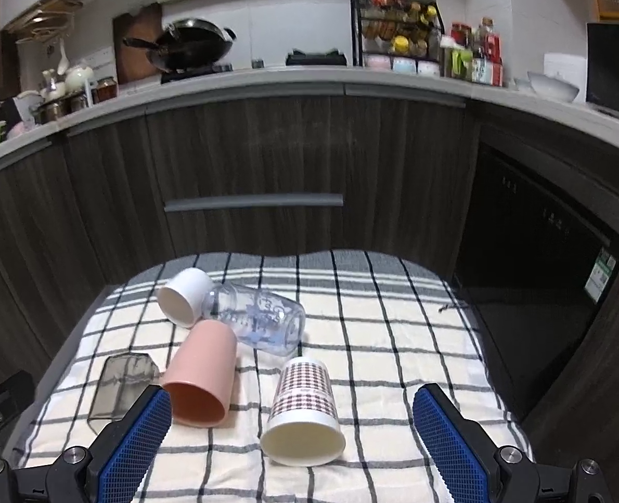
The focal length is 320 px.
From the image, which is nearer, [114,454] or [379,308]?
[114,454]

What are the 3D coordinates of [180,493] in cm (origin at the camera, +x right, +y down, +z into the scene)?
(-11.8, 21.8, 21.3)

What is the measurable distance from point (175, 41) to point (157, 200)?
0.57 meters

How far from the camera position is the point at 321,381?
11.05 inches

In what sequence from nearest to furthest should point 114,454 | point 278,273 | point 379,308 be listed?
point 114,454
point 379,308
point 278,273

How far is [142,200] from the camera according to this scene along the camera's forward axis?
3.255ft

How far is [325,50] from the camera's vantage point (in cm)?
122.4

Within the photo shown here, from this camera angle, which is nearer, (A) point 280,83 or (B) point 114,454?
(B) point 114,454

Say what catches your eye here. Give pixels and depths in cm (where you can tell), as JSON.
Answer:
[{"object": "smoky clear square cup", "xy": [124, 387]}, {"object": "clear bottle", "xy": [259, 319]}, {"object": "pink cup", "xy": [202, 379], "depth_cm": 26.2}, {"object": "patterned paper cup", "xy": [304, 413], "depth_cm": 23.1}, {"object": "white cup", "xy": [184, 297], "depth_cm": 38.5}, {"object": "small table", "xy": [469, 388], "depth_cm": 31.8}]

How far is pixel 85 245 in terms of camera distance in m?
1.04

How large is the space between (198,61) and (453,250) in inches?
44.61

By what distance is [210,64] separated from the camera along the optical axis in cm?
103.2

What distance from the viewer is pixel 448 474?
7.1 cm

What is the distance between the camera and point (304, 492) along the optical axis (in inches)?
8.79

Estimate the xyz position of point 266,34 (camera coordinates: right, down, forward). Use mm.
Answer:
(-173, -987, 1186)

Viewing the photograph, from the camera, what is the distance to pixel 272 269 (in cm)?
54.1

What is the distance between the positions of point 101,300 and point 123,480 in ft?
4.49

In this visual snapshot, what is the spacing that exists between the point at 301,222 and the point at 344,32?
92.0cm
